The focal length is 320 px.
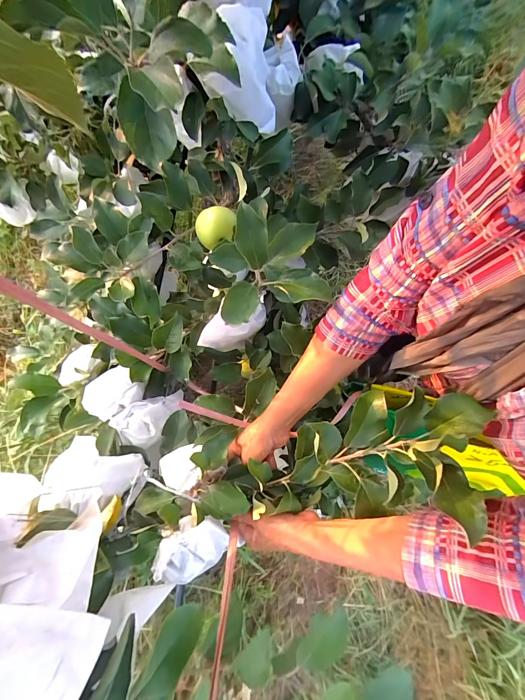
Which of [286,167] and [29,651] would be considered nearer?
[29,651]

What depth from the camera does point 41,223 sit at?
0.53 m

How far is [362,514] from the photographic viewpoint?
0.38m

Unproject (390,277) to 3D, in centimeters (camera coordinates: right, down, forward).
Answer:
(13.2, -7.5, 32.7)

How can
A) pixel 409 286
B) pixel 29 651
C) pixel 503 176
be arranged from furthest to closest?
pixel 409 286 > pixel 503 176 > pixel 29 651

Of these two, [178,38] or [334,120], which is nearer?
[178,38]

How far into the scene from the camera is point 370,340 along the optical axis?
1.246ft

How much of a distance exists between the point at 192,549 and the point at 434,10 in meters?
0.76

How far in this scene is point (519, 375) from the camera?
256 mm

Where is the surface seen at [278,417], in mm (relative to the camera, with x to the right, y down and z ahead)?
(23, 94, 439)

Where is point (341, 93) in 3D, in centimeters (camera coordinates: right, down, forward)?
(12.4, -40.3, 49.8)

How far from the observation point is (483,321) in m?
0.25

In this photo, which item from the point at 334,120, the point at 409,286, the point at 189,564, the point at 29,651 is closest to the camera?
the point at 29,651

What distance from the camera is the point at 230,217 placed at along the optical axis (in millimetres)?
444

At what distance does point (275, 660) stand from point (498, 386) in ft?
1.36

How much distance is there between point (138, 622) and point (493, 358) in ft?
1.43

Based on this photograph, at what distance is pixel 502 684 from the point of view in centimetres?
82.1

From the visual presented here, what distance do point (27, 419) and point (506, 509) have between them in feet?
2.10

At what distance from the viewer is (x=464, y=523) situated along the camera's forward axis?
10.71 inches

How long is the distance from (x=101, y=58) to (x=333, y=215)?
1.003 feet

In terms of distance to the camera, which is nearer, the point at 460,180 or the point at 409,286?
the point at 460,180

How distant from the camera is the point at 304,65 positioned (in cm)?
54.5

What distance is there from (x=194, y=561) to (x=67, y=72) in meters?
0.43
